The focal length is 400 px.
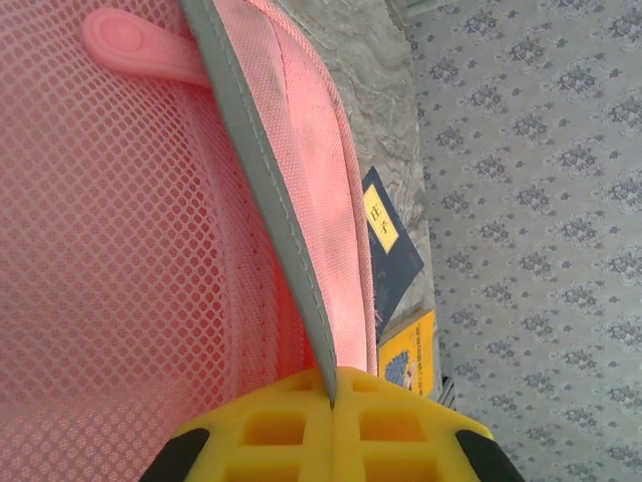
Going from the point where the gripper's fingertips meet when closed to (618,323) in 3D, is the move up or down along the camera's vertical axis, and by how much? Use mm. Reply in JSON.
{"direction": "down", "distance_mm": 100}

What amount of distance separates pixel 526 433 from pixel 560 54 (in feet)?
2.250

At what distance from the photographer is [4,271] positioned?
82mm

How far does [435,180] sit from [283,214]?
698 mm

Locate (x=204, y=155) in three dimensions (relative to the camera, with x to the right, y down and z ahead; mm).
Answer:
(-31, -22, 100)

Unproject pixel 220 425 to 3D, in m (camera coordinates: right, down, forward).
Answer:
(-0.018, 0.030, 0.065)

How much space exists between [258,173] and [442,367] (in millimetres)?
836

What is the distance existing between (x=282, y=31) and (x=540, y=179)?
64.7 centimetres

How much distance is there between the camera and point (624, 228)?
602mm

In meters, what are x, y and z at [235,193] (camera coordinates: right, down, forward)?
(-0.023, -0.012, 0.101)

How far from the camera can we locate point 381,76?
53.8 cm

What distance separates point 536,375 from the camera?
0.730m

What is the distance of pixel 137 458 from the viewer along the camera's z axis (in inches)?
3.56

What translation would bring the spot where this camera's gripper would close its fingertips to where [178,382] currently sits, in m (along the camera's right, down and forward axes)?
(-0.038, 0.000, 0.004)

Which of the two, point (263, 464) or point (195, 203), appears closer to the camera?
point (263, 464)

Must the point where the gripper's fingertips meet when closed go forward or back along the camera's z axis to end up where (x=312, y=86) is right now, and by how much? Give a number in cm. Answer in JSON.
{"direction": "forward", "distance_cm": 2.8}

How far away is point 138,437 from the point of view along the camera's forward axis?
0.091 metres

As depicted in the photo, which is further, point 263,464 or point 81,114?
point 81,114

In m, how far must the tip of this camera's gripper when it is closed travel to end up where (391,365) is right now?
0.456

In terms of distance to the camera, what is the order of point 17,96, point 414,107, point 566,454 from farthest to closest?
1. point 566,454
2. point 414,107
3. point 17,96

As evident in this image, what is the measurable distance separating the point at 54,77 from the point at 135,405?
76mm

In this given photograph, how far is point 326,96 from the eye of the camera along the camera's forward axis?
0.126 metres

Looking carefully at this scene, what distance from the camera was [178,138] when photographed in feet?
0.321

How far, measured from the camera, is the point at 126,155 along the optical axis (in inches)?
3.62

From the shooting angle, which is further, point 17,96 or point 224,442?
point 17,96

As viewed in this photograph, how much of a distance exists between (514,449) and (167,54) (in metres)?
0.939

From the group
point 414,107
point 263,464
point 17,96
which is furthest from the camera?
point 414,107
